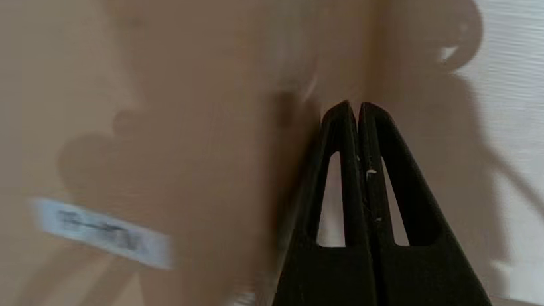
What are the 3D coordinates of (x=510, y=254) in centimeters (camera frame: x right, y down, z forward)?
(16.8, 7.2, 28.7)

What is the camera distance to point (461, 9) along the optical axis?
207 millimetres

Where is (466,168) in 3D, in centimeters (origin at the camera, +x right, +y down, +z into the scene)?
(12.4, 1.0, 26.0)

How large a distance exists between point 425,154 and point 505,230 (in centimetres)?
7.9

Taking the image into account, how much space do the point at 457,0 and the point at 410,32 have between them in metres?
0.029

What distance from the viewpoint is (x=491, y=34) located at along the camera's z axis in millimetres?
208

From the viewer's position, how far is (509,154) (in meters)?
0.243

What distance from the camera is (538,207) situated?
10.07 inches

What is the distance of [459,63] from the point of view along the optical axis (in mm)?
224

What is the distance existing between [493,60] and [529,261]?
0.508ft

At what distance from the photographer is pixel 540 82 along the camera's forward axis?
212mm

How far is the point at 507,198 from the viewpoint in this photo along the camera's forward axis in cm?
26.2

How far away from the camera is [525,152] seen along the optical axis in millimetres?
238

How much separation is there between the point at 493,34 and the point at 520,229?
140mm

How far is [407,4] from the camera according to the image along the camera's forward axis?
21.7 cm

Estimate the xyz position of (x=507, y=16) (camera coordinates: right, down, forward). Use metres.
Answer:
(0.119, -0.069, 0.200)
